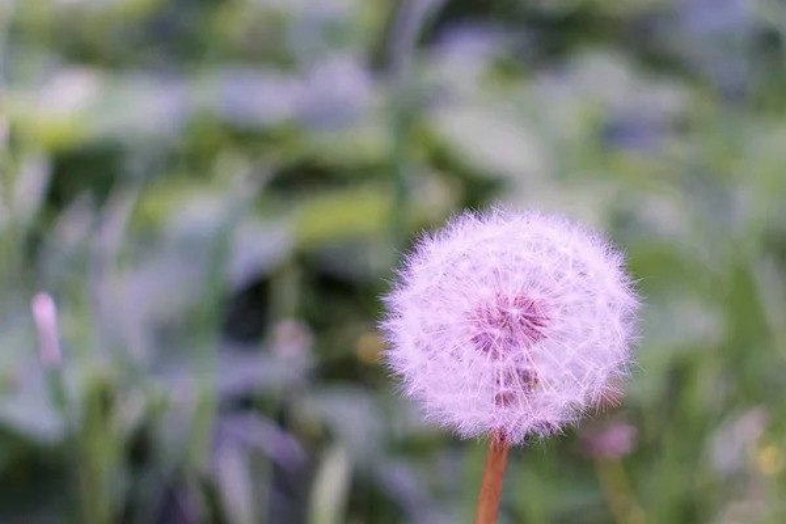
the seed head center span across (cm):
1.3
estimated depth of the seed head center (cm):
26.2
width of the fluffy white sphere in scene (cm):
4.4
